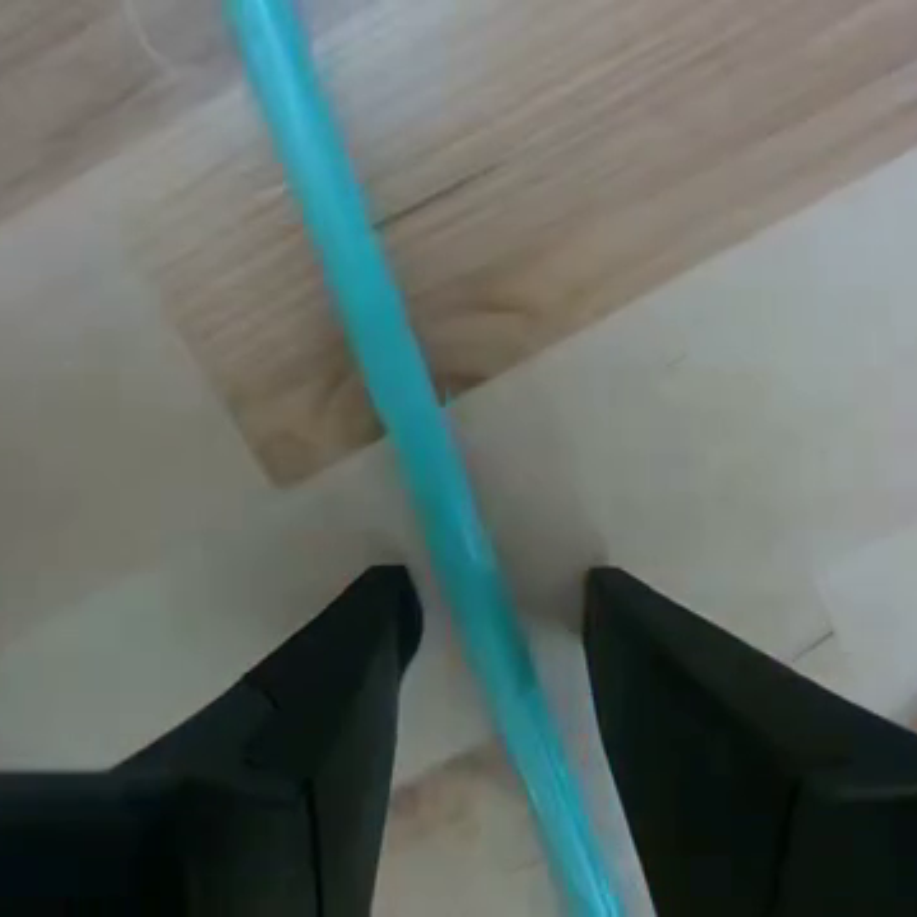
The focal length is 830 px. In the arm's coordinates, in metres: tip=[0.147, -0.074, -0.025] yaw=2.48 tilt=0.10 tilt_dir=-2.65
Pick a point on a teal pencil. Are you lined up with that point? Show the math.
Teal pencil: pixel (419, 459)
Going straight down, the gripper lands at: (489, 609)
Offset right in the picture ≈ -0.010 m
Offset up in the picture ≈ 0.023 m
Picture right, in the arm's axes = (cos(yaw), sin(yaw)) = (cos(2.48), sin(2.48)) = (-0.789, 0.614)
Picture up, in the arm's axes = (-sin(yaw), cos(yaw)) = (-0.614, -0.789)
Move = offset right · picture right + offset up · picture up = -0.010 · (-0.789, 0.614) + 0.023 · (-0.614, -0.789) = (-0.006, -0.024) m
Goal = tip + move = (0.147, -0.074) + (-0.006, -0.024) = (0.141, -0.098) m
Distance to move = √((-0.006)² + (-0.024)²) = 0.025 m
Lined up (within 0.02 m)? 0.025 ≥ 0.02, so no
